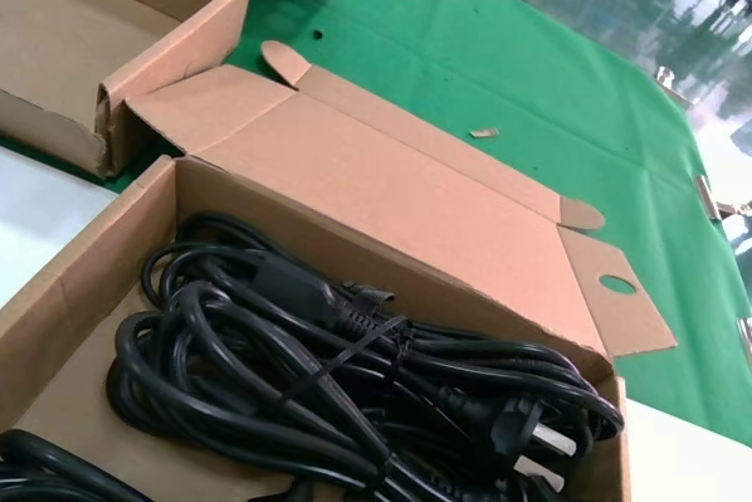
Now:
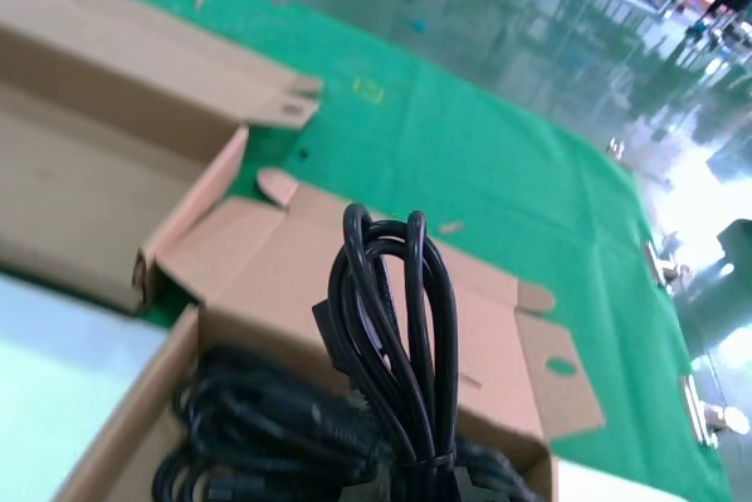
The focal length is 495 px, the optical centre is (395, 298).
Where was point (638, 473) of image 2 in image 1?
[697, 417]
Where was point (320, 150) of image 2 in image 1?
[336, 34]
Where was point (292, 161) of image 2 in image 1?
[303, 41]
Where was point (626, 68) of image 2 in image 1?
[657, 31]
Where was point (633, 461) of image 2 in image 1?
[691, 402]
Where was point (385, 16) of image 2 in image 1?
out of view
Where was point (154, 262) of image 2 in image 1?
[121, 106]
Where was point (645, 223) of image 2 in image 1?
[698, 156]
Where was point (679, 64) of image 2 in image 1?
[713, 29]
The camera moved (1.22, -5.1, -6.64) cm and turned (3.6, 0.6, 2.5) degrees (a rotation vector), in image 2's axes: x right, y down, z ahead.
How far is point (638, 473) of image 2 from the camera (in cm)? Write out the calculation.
Match in image 1: (697, 417)
Lens distortion: small
Without the rotation = (697, 417) rotated by (-3.6, -0.6, -2.5) degrees = (700, 436)
Shift in x = 700 - 638 = 62 px
Pixels from centre = 700 - 395 = 305 px
Depth = (focal length * move right - pixels from centre * move ahead) / shift = (495 * 1.22 - 305 * (-6.64)) / 62 = (603.9 - (-2025.2)) / 62 = 2629.1 / 62 = 42.4 cm
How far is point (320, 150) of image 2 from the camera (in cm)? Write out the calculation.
Match in image 1: (336, 34)
Lens distortion: small
Without the rotation = (336, 34) rotated by (-3.6, -0.6, -2.5) degrees = (322, 75)
Shift in y = 75 - 150 = -75 px
Pixels from centre = 75 - 298 = -223 px
Depth = (focal length * move down - pixels from centre * move ahead) / shift = (495 * (-5.1) - (-223) * (-6.64)) / (-75) = (-2524.5 - 1480.72) / (-75) = -4005.22 / (-75) = 53.4 cm
